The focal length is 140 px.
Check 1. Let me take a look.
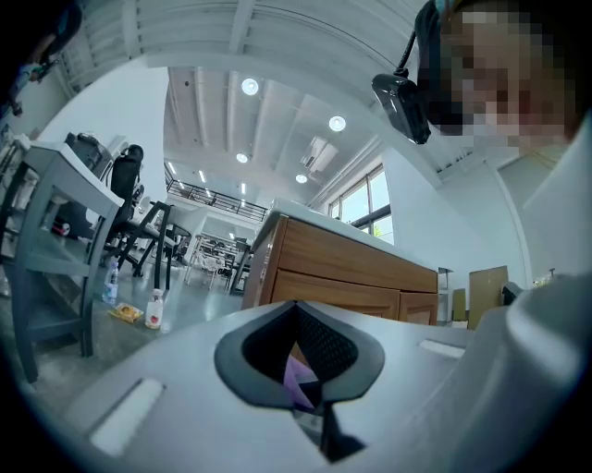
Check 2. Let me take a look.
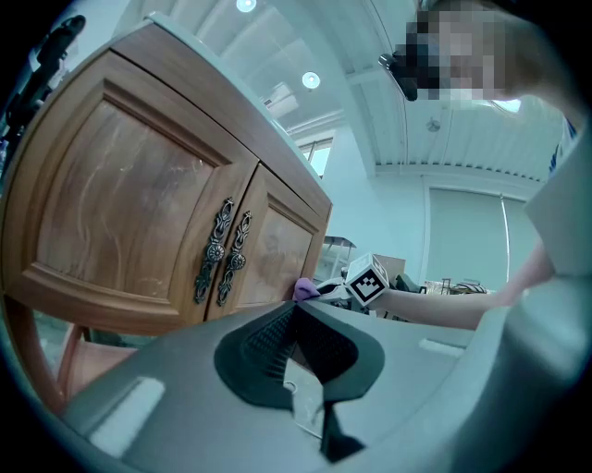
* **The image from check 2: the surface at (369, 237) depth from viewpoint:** 8.0 feet.
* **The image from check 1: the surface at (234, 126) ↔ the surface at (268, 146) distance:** 4.8 feet.
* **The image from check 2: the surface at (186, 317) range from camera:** 0.4 feet.
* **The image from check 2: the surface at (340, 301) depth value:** 0.9 feet.
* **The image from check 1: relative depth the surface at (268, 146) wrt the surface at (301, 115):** 4.2 feet.
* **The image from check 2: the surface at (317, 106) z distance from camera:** 10.9 feet.
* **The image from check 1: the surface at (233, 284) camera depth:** 6.4 feet.
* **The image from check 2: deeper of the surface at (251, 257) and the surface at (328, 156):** The surface at (328, 156).
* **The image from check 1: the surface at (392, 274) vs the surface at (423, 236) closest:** The surface at (392, 274).
